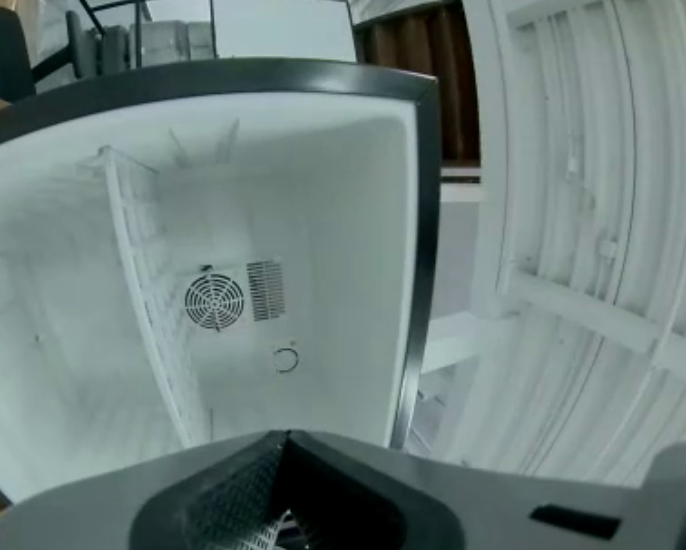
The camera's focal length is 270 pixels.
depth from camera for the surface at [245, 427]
Depth: 33.8 centimetres.

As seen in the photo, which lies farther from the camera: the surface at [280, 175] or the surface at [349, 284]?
Probably the surface at [280, 175].

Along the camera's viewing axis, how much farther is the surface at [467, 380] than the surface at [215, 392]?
The surface at [467, 380] is 158.4 centimetres farther back.

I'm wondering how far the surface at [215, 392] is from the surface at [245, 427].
It comes to 7.6 centimetres.

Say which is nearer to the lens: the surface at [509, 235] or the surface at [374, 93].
Should be the surface at [374, 93].

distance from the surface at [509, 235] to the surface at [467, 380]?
Looks like 107.8 centimetres.

